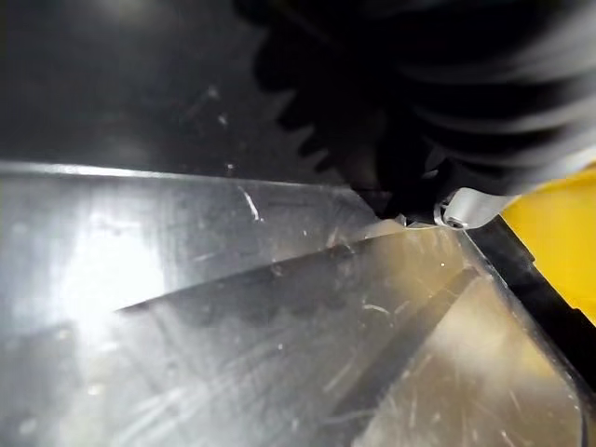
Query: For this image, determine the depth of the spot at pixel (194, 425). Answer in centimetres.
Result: 5.2
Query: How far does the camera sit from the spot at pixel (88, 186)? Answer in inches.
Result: 2.3
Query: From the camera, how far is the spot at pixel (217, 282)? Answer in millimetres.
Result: 66
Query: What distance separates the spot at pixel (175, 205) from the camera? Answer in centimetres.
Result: 6.7
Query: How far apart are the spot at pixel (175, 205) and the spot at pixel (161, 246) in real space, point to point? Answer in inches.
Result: 0.4
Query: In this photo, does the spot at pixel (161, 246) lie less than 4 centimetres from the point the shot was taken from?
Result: No.
